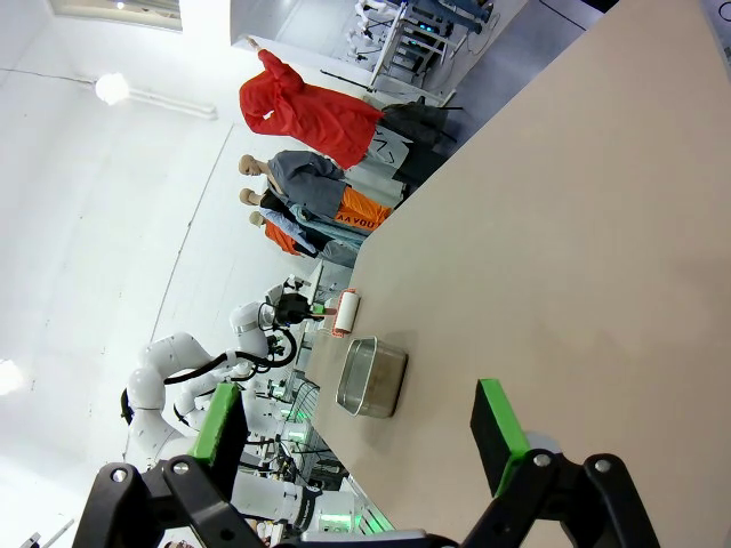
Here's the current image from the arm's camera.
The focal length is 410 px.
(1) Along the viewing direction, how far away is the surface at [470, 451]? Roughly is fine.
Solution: 38 cm
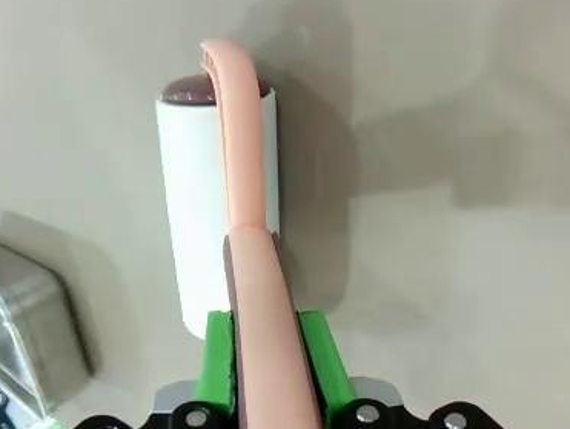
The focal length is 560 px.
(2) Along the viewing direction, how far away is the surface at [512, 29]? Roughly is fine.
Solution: 15 cm
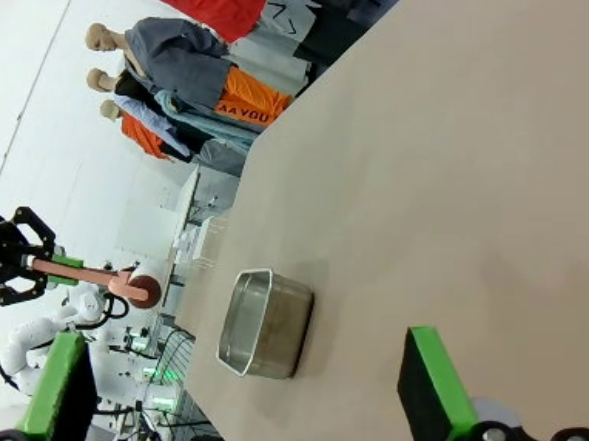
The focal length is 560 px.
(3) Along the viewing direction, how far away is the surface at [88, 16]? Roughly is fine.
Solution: 372 cm
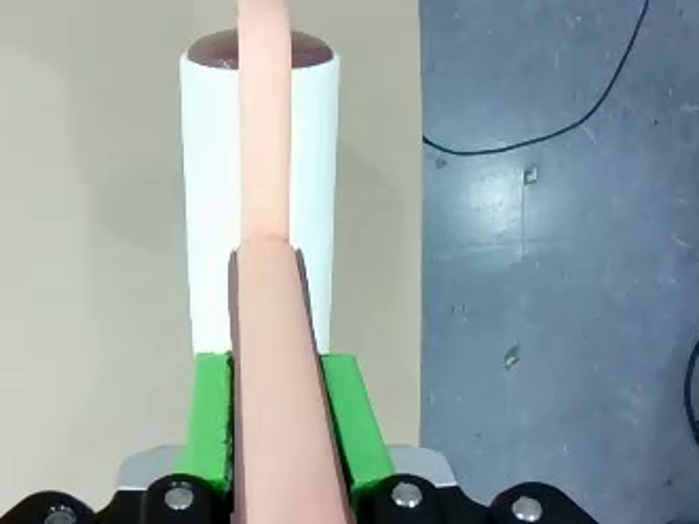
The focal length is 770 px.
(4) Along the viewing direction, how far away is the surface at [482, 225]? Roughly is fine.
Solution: 119 cm
